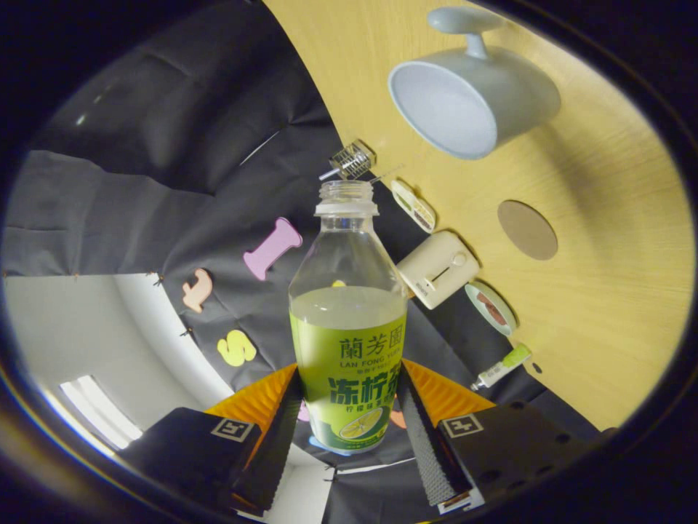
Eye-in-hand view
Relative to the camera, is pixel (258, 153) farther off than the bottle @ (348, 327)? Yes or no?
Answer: yes
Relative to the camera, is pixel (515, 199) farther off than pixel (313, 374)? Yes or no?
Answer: yes
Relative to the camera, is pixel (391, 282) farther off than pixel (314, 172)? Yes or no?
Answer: no
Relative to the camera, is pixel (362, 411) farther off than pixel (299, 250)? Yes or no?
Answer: no
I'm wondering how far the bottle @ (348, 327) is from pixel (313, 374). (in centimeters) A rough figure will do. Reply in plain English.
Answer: Straight-line distance, pixel (313, 374) to the bottle @ (348, 327): 4 cm.
